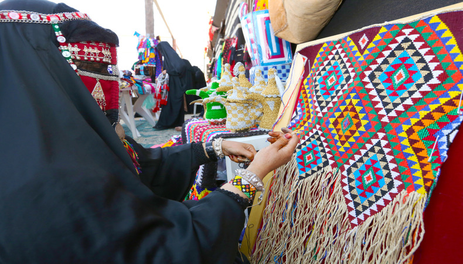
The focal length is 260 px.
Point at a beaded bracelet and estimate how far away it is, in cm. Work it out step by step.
Pixel: (251, 179)
Endpoints: (237, 169), (264, 189)
Size in the image = sqrt((264 - 237)^2 + (189 - 169)^2) = 34 px
True size ≈ 7.5 cm
Distance from the camera = focal length * true size / size in the image = 260 * 7.5 / 34 = 57.4 cm
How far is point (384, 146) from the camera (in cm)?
58.0
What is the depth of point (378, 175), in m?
0.582
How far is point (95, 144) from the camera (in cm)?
50.9
